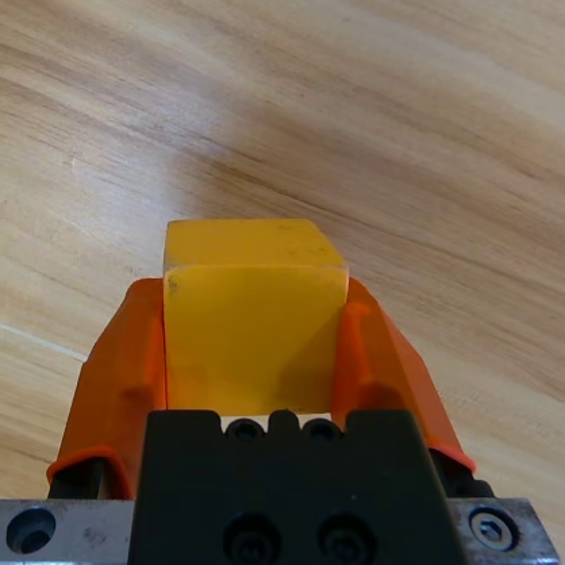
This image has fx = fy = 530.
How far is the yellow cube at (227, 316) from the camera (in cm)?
12.6
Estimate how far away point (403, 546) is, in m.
0.063
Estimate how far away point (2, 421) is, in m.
0.235
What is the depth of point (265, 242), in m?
0.133
